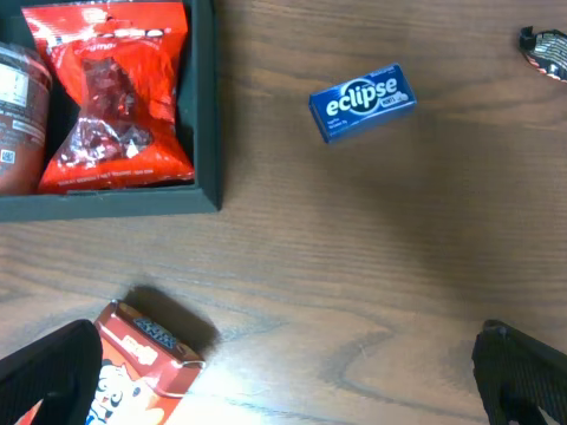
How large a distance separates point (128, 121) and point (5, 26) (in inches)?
6.76

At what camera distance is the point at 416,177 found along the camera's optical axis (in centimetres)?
31.2

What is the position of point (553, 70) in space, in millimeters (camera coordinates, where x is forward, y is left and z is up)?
(323, -231, 122)

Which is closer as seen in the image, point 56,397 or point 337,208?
point 56,397

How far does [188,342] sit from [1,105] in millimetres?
202

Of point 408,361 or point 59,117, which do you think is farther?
point 59,117

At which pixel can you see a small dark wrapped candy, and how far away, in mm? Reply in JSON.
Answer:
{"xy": [561, 58], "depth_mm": 313}

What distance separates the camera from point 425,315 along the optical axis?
0.292 metres

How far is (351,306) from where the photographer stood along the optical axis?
29.2 cm

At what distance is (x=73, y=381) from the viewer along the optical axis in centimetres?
8.1

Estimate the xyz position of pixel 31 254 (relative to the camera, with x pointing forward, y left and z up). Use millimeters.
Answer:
(290, 191, -32)

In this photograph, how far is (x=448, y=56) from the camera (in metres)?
0.333

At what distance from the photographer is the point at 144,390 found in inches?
9.26

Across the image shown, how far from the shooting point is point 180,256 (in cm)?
29.4

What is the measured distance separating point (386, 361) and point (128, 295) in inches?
7.86

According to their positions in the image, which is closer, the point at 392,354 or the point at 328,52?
the point at 392,354

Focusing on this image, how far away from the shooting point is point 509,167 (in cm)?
31.6

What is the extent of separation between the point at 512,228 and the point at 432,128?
0.340 feet
